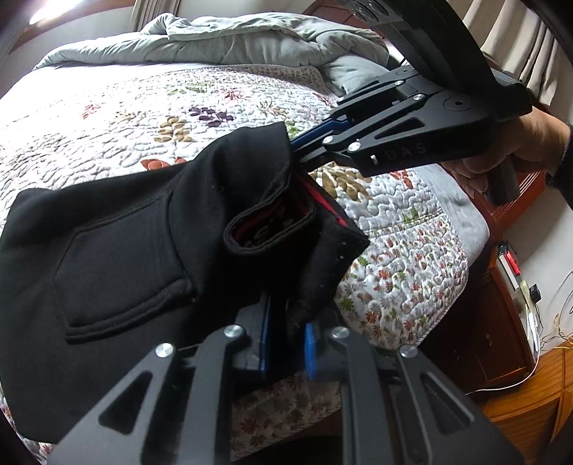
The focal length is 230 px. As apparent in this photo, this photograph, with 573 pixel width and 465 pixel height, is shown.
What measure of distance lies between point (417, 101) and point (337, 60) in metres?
0.792

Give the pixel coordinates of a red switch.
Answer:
[512, 264]

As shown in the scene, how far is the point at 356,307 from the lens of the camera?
0.217m

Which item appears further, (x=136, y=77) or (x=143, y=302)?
(x=136, y=77)

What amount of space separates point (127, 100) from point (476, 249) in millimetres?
912

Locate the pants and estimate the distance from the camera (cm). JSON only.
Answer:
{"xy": [120, 252], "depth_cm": 12.3}

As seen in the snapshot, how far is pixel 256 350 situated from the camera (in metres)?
0.071

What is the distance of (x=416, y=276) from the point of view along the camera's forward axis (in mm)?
274

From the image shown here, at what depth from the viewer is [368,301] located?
0.225 m

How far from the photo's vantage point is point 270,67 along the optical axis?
0.603 meters

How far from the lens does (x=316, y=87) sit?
25.92 inches

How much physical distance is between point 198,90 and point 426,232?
0.565 metres

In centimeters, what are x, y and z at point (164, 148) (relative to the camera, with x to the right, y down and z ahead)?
(-16.2, -11.4, 25.4)

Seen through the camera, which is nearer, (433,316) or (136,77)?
(433,316)

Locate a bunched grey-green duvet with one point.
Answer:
(248,40)

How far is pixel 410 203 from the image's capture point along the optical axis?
14.73 inches

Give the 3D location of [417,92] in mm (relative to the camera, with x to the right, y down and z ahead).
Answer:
(76, -82, 94)

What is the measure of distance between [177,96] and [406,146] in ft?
1.559

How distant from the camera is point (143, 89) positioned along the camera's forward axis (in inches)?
14.89

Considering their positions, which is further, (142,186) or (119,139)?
(119,139)
